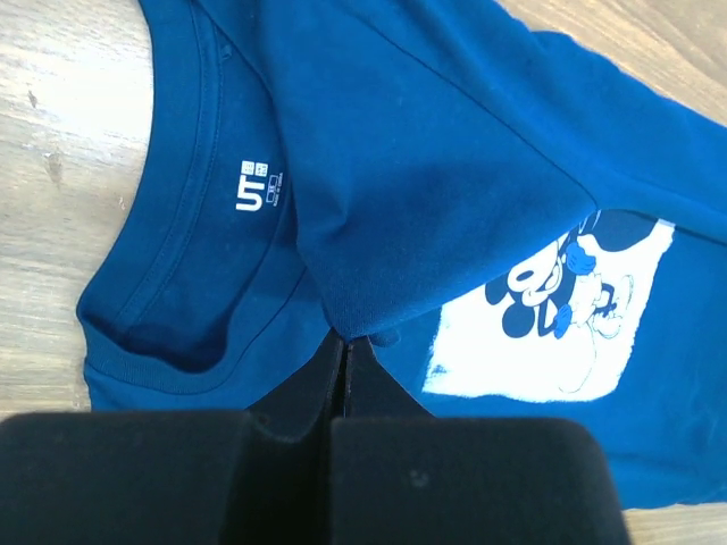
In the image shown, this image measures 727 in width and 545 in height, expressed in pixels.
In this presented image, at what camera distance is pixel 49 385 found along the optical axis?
0.626ft

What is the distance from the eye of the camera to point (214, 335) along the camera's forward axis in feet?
0.68

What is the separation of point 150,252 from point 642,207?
0.29 metres

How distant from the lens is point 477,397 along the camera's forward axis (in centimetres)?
29.0

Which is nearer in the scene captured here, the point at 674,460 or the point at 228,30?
the point at 228,30

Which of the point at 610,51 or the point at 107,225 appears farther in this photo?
the point at 610,51

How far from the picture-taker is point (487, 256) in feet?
0.69

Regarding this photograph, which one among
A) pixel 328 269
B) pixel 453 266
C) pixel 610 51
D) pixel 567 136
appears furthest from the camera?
pixel 610 51

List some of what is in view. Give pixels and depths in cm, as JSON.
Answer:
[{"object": "cloth", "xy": [375, 182], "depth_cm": 20.7}]

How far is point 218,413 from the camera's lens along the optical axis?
1.32 inches

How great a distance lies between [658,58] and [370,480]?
0.35 meters

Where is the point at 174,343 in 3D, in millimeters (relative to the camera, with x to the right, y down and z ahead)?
(-88, 30, 203)

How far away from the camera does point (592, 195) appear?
253mm

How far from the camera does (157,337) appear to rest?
201 mm

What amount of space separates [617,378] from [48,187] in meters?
0.38

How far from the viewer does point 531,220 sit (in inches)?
8.91

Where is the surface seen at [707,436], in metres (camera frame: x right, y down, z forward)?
(0.319, 0.149, 0.412)

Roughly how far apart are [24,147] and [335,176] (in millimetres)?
121
